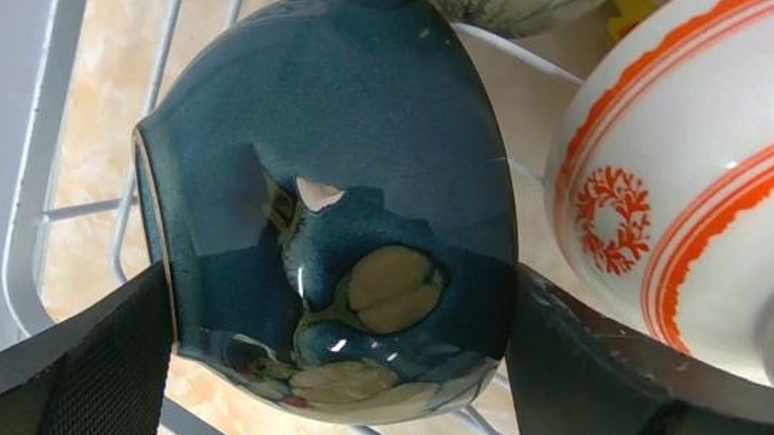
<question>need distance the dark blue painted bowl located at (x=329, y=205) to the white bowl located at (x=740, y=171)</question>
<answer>77 millimeters</answer>
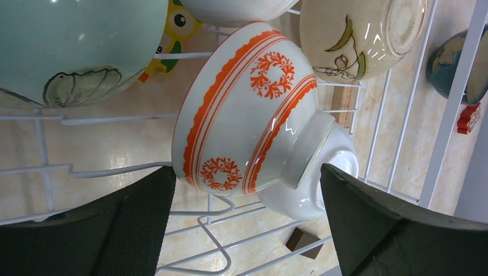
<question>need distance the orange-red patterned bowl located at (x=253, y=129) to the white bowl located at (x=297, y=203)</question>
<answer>120 millimeters</answer>
